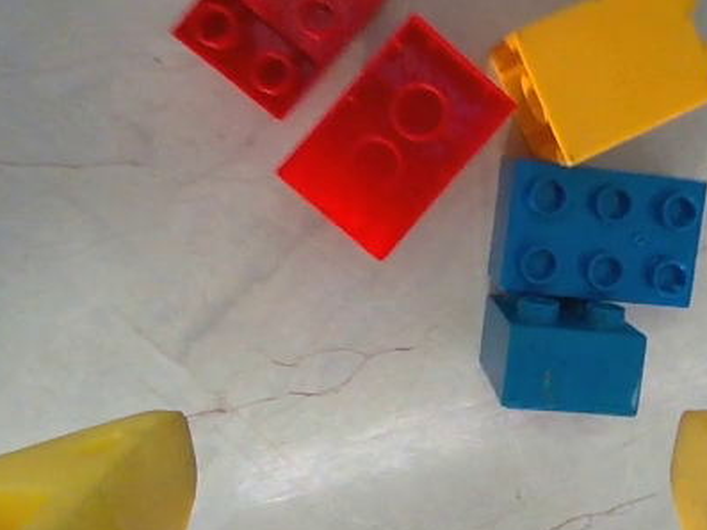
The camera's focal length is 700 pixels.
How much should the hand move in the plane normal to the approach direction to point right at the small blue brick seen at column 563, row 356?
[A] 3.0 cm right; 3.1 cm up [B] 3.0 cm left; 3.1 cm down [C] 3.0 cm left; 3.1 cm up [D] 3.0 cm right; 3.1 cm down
[D]
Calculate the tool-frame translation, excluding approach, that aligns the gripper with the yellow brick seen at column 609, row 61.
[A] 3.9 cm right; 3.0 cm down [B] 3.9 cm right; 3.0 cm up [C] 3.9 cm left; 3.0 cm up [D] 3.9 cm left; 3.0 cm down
[B]
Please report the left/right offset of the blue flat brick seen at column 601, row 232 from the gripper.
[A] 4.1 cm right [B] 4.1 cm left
[A]
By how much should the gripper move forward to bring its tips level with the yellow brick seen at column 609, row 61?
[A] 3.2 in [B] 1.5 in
[A]
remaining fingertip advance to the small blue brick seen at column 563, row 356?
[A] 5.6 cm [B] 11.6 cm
[A]
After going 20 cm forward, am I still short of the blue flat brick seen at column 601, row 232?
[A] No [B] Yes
[A]
